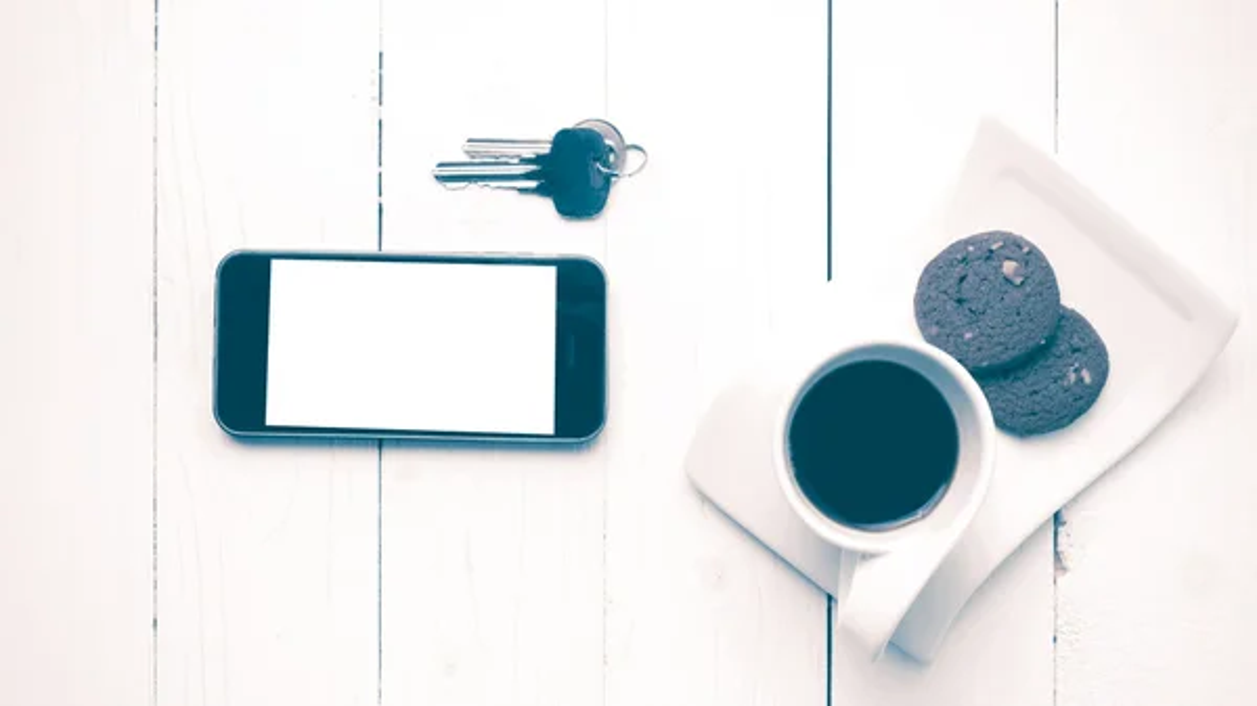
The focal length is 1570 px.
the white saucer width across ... 11.0 centimetres.
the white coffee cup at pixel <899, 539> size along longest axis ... 10.1 centimetres.
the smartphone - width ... 6.5 centimetres.
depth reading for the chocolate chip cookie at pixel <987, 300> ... 53.9 centimetres.
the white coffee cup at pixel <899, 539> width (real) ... 6.5 centimetres.
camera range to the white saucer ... 55.1 centimetres.
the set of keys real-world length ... 7.6 centimetres.
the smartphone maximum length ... 14.1 centimetres.
